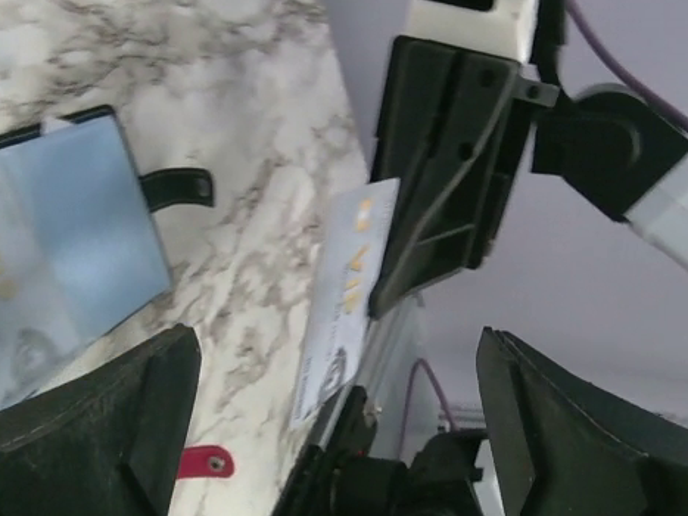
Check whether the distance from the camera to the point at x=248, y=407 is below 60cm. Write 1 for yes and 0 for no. 1
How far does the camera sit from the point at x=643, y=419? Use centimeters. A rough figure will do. Approx. 8cm
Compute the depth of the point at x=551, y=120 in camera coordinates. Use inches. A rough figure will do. Approx. 12in
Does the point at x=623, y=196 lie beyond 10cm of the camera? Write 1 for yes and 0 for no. 1
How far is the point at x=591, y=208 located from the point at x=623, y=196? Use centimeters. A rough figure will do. Approx. 32cm
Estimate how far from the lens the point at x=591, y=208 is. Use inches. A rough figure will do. Approx. 24in
